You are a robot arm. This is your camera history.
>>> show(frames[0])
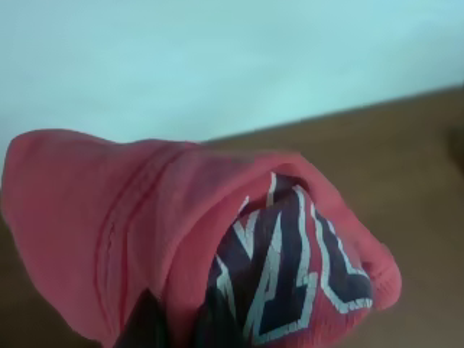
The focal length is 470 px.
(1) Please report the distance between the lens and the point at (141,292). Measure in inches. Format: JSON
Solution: {"answer_in": 3.8}
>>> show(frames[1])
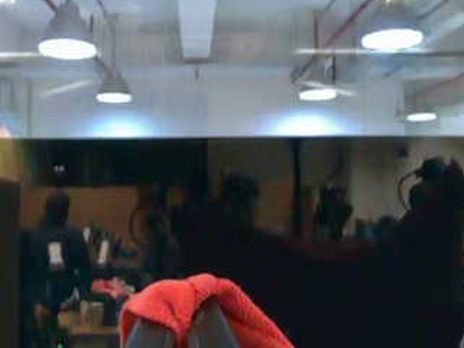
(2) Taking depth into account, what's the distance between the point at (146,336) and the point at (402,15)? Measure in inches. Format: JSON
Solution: {"answer_in": 84.3}
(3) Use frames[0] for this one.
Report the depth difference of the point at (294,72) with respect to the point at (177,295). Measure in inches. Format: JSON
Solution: {"answer_in": 19.5}
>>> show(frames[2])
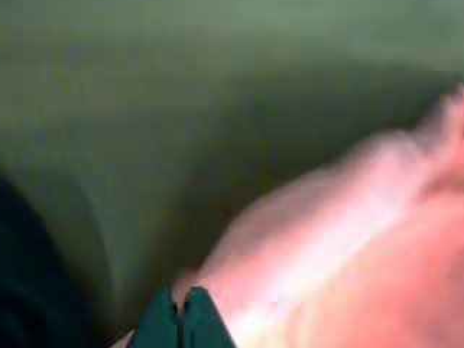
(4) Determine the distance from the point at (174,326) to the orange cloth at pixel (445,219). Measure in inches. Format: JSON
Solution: {"answer_in": 11.4}
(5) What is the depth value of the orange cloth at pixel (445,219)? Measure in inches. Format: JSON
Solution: {"answer_in": 12.8}
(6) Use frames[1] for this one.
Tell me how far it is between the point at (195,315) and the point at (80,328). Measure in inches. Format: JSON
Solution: {"answer_in": 98.8}
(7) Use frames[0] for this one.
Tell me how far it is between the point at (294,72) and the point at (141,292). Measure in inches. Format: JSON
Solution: {"answer_in": 20.3}
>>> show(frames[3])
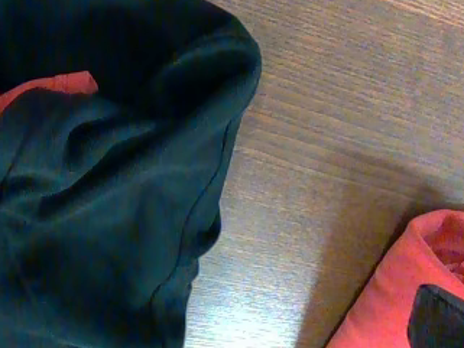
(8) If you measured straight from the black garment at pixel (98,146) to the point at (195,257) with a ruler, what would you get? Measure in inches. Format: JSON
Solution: {"answer_in": 3.3}
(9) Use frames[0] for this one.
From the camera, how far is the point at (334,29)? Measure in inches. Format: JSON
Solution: {"answer_in": 21.1}
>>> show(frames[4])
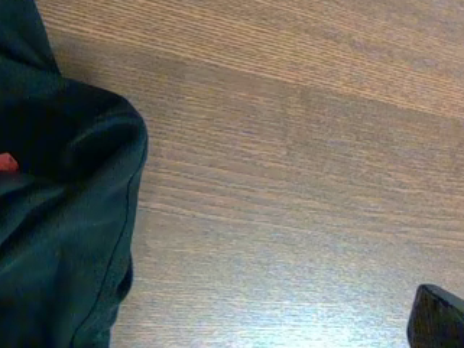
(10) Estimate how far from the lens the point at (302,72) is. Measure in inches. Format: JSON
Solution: {"answer_in": 13.5}
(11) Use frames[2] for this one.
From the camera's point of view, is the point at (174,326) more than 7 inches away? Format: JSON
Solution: {"answer": false}
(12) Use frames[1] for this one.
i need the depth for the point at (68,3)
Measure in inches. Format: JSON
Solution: {"answer_in": 72.8}
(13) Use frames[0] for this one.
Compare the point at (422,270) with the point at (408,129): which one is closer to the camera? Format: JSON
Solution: {"answer": "point at (422,270)"}
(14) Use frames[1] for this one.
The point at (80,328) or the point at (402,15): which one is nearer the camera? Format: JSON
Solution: {"answer": "point at (402,15)"}
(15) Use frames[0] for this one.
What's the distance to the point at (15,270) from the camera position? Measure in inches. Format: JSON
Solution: {"answer_in": 20.6}
